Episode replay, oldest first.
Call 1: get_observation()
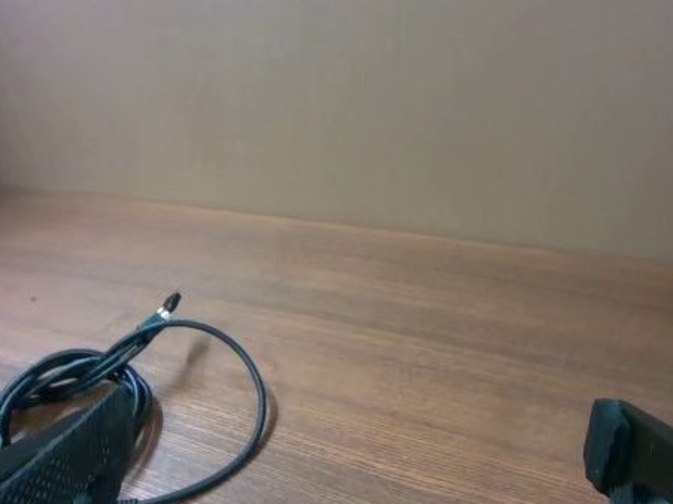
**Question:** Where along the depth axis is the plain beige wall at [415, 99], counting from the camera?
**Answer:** 22.9 in

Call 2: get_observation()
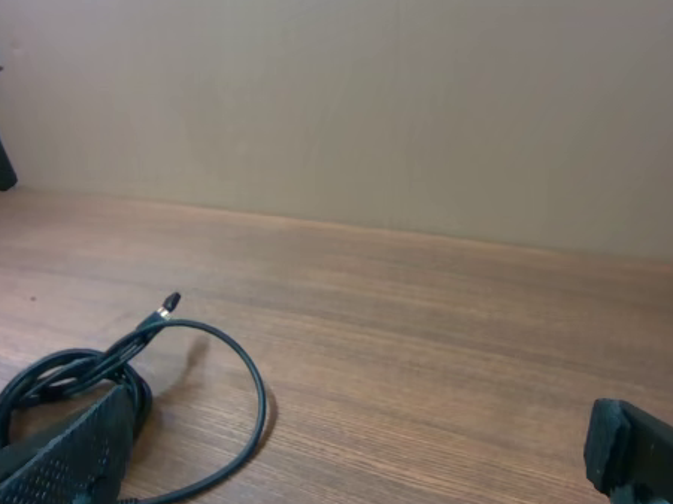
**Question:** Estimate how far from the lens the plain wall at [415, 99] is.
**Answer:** 22.9 in

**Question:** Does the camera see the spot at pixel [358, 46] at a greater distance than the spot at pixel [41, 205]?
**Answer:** no

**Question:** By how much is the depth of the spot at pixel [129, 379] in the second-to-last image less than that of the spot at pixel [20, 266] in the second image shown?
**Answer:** 9.4 in

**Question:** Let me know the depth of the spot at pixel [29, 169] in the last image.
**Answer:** 35.8 in

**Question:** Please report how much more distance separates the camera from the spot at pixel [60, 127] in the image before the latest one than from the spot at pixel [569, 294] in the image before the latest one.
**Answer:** 13.7 in

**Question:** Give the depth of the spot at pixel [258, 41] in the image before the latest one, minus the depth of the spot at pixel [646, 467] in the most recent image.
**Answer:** 21.8 in

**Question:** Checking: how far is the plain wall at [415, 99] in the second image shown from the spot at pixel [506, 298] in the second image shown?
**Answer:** 10.4 in

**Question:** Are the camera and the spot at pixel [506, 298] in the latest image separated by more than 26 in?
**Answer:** no

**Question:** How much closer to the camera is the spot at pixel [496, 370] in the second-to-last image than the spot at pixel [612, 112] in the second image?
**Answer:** 4.4 in

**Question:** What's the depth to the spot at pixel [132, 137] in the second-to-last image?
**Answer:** 30.9 in

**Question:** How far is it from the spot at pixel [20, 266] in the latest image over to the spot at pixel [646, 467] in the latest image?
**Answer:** 27.4 in

